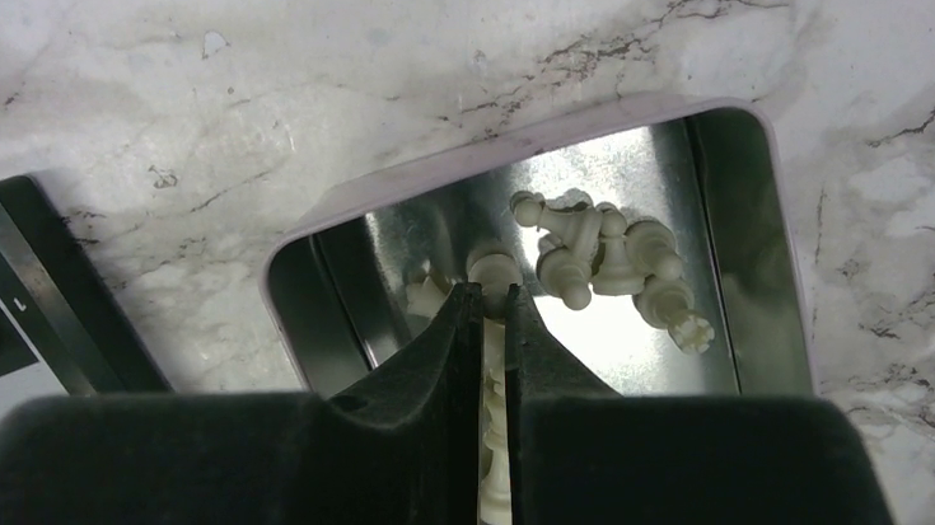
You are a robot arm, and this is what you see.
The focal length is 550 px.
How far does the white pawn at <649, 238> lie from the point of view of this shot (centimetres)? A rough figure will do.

16 cm

